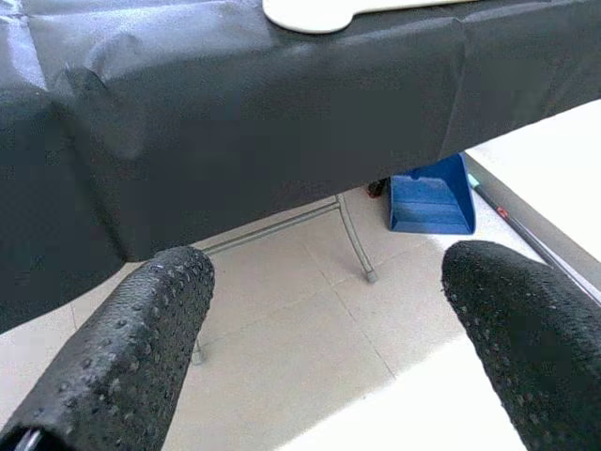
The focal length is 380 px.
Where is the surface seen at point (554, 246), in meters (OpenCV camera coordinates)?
(0.678, 0.069, 1.010)

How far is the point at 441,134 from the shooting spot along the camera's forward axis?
0.381 meters

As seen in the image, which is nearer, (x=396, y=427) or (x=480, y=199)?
(x=396, y=427)

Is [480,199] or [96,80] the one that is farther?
[480,199]

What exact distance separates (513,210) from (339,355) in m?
0.667

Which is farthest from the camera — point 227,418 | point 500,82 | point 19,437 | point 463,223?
point 463,223

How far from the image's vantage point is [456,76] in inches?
13.12

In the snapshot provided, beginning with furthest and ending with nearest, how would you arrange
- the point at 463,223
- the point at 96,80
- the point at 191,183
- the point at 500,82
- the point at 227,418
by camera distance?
the point at 463,223 → the point at 227,418 → the point at 500,82 → the point at 191,183 → the point at 96,80

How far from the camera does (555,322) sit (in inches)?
2.48

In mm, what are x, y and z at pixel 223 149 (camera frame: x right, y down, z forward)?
(-56, -51, 273)

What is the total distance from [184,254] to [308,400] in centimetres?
77.2

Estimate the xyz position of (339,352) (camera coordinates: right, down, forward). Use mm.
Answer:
(82, 291, 837)

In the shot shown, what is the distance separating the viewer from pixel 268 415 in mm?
749

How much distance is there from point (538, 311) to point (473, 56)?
12.78 inches

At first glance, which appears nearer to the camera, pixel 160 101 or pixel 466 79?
pixel 160 101

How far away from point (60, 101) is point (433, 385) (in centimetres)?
83.7

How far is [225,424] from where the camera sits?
733 millimetres

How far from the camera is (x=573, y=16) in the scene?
370 mm

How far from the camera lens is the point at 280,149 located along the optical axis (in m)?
0.295

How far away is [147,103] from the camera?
0.235 metres

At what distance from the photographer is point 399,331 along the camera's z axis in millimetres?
874

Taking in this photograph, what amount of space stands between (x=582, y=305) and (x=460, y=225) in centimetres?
97.6

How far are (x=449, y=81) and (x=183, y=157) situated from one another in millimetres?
236
